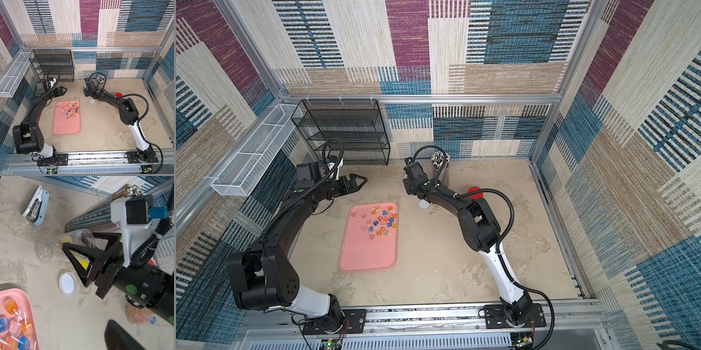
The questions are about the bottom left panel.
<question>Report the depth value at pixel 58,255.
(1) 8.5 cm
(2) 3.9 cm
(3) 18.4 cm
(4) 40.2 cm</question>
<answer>(4) 40.2 cm</answer>
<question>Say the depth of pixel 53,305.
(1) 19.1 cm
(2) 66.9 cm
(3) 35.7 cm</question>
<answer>(3) 35.7 cm</answer>
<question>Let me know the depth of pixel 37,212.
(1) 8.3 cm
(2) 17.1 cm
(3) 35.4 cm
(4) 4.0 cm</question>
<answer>(3) 35.4 cm</answer>
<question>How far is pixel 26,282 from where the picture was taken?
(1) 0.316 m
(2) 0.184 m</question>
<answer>(1) 0.316 m</answer>
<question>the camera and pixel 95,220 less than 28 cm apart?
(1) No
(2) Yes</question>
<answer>(1) No</answer>
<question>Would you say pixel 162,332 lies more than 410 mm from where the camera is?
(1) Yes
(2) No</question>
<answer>(1) Yes</answer>
